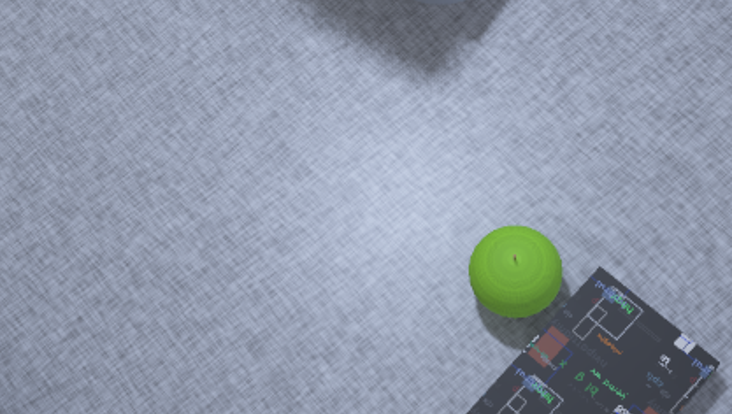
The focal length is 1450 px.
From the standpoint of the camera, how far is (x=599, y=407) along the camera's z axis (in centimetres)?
124.9

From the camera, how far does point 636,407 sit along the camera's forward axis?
1.245 m

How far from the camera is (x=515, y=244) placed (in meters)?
1.258

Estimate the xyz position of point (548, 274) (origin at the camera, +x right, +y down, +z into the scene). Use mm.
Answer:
(156, 58, 1256)

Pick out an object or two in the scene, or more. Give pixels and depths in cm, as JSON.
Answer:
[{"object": "book", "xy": [587, 399], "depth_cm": 125.2}]

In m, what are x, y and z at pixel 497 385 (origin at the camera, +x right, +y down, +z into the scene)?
(0.113, 0.153, 1.264)

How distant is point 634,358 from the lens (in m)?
1.259

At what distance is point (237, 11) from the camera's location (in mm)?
1444

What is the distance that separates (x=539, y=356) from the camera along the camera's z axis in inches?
49.92

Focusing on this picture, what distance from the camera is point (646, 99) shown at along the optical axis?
4.484ft

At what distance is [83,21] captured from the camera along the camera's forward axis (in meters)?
1.460
